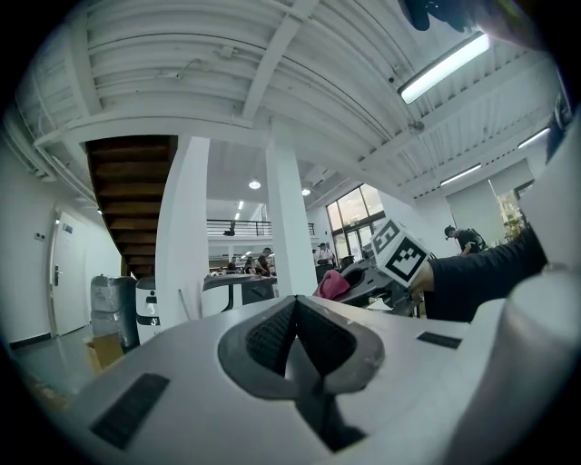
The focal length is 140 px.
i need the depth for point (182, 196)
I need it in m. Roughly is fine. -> roughly 1.05 m
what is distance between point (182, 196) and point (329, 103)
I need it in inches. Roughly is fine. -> roughly 70 in
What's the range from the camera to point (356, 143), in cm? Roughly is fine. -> roughly 176 cm
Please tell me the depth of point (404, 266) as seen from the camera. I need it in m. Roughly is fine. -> roughly 0.16 m
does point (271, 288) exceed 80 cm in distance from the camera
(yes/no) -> yes
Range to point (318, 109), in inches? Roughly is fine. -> roughly 49 in
